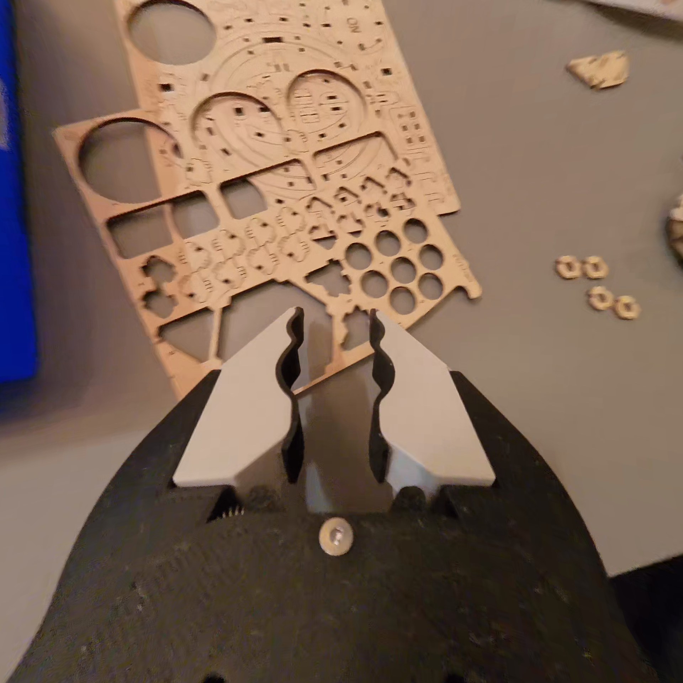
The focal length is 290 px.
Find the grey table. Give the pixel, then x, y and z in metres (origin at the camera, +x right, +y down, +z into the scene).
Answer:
[536, 185], at (0.145, -0.117, 0.214)

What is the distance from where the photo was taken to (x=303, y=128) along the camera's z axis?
186 mm

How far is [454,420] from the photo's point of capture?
0.08 meters

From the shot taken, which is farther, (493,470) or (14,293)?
(14,293)

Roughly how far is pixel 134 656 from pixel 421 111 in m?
0.28

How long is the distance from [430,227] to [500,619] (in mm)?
188

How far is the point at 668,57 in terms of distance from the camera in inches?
10.52

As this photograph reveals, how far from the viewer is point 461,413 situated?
3.12 inches

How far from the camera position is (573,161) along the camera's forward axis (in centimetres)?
22.4

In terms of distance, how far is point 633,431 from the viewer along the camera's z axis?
7.43 inches

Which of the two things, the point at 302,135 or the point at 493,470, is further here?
the point at 302,135

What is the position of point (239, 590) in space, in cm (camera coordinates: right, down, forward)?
(-1.6, 3.8, 4.4)

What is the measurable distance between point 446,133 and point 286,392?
0.743 ft

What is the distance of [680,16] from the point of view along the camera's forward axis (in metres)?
0.26

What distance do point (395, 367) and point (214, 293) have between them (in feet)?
0.36

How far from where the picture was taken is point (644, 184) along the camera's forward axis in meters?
0.23

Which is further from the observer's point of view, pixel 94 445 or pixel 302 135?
pixel 302 135

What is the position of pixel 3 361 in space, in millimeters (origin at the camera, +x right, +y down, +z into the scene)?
(-139, 8, 118)
